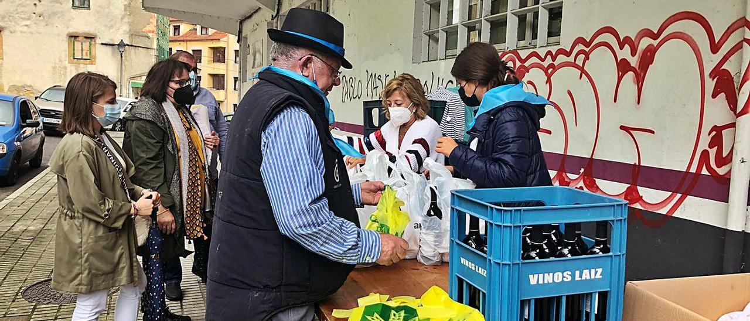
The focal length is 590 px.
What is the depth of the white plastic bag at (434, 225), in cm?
276.4
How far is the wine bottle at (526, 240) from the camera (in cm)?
187.8
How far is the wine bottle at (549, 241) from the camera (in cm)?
192.8
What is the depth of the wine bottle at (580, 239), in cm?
193.9
